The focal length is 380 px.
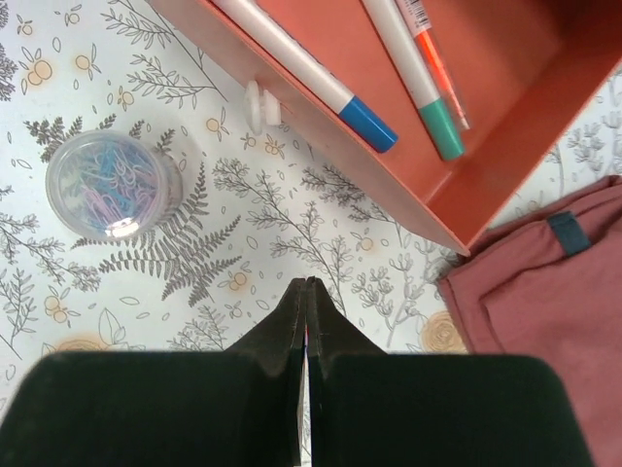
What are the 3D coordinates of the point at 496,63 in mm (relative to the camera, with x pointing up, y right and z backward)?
(89, 95, -194)

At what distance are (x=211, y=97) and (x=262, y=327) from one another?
8.02 inches

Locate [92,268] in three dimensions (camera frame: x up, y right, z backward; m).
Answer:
(-0.020, -0.147, -0.254)

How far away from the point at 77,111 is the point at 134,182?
87 millimetres

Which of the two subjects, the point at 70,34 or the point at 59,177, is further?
the point at 70,34

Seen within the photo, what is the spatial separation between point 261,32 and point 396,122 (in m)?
0.077

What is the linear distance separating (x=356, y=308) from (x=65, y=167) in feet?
0.667

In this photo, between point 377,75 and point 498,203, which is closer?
point 498,203

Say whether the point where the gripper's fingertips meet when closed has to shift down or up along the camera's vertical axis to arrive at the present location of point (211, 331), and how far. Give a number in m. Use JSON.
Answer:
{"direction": "down", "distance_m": 0.047}

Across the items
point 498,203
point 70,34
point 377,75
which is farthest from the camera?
point 70,34

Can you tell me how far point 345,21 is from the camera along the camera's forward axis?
0.184m

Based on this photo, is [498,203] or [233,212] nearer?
[498,203]

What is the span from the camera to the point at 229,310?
10.63 inches

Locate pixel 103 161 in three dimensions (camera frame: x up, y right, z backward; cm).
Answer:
(4.0, -10.9, -19.9)

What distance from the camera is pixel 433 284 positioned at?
0.952ft

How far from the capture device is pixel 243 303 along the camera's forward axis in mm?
271

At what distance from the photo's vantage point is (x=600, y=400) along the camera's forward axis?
0.286m

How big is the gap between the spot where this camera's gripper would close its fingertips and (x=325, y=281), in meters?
0.129

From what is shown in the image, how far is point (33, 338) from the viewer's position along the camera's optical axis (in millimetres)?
253

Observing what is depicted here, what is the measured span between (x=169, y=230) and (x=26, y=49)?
0.140 metres

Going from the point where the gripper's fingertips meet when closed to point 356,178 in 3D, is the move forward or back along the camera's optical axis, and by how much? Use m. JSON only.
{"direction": "forward", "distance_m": 0.027}

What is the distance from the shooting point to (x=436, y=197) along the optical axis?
0.199 metres

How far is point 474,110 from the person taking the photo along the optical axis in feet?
0.641

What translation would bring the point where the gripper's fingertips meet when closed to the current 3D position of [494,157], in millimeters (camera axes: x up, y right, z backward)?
(57, 87, -29)

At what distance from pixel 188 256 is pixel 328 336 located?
0.196m

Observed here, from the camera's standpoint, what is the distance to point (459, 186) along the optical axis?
0.614 ft

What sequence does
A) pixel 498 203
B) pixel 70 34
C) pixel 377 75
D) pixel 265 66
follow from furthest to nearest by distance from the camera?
pixel 70 34 > pixel 377 75 > pixel 498 203 > pixel 265 66
